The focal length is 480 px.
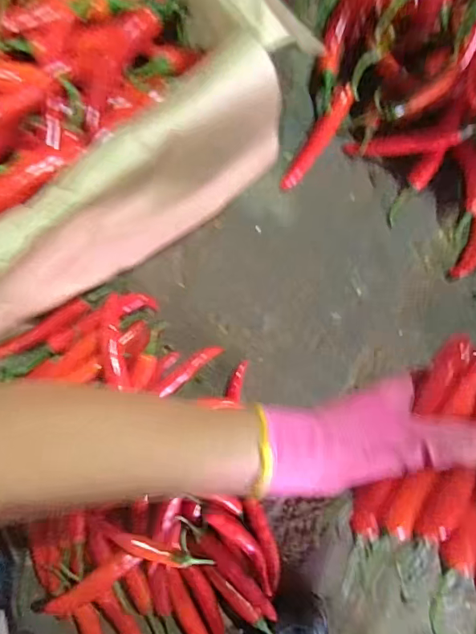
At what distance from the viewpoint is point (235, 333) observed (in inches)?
22.43

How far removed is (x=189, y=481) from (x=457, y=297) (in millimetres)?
440

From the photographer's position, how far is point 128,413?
261 millimetres

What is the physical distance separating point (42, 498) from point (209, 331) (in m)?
0.35

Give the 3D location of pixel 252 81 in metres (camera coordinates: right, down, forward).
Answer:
(0.011, -0.178, 0.362)

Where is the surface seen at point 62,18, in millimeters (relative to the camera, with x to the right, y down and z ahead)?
(-141, -239, 380)

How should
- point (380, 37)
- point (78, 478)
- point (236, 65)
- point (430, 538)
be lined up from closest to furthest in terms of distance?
point (78, 478) < point (430, 538) < point (236, 65) < point (380, 37)

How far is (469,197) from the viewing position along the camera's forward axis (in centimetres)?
55.9

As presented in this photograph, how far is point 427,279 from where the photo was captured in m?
0.58

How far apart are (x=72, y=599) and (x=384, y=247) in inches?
20.68

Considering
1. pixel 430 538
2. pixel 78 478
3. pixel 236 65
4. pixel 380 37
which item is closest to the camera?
pixel 78 478

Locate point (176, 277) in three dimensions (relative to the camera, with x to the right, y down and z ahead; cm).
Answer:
(-7.4, -4.7, 56.9)

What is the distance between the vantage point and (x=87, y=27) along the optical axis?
0.39 meters

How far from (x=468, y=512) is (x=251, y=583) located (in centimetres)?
32.2

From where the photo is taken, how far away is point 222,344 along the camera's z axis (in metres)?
0.57

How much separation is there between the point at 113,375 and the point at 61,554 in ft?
0.71

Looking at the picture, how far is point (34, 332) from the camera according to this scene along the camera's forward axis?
54.1 cm

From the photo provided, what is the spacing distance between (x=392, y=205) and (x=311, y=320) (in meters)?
0.17

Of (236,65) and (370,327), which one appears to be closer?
(236,65)

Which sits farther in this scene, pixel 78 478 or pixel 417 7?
pixel 417 7

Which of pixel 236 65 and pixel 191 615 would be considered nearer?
pixel 236 65

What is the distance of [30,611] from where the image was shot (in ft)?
1.85

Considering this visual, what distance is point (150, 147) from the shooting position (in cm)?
35.5
